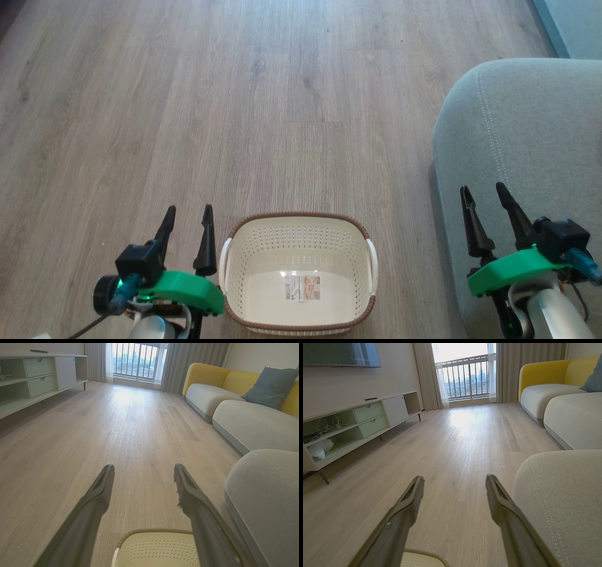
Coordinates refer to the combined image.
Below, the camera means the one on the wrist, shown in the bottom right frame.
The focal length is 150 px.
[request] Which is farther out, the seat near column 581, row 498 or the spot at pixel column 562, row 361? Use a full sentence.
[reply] Depth comparison of the seat near column 581, row 498 and the spot at pixel column 562, row 361: the farther is the spot at pixel column 562, row 361.
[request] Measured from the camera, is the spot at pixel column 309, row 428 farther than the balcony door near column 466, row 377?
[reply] nope
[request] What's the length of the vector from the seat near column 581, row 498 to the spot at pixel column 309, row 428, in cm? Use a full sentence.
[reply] The actual distance between the seat near column 581, row 498 and the spot at pixel column 309, row 428 is close to 166.1 centimetres.
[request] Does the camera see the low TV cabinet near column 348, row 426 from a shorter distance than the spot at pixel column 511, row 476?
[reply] nope
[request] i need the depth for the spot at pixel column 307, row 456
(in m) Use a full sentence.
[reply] In camera coordinates, the spot at pixel column 307, row 456 has a depth of 1.010 metres.
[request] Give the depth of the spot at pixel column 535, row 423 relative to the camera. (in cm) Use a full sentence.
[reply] In camera coordinates, the spot at pixel column 535, row 423 has a depth of 173.4 centimetres.
